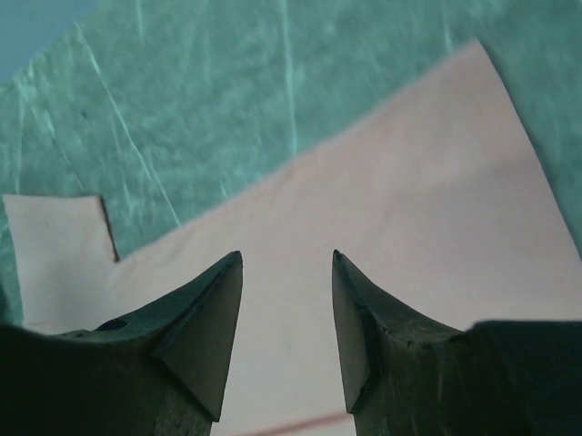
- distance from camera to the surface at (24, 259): 0.466 m
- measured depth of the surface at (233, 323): 0.132 m
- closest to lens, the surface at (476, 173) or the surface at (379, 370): the surface at (379, 370)
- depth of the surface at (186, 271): 0.356 m
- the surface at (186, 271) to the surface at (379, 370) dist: 0.322 m
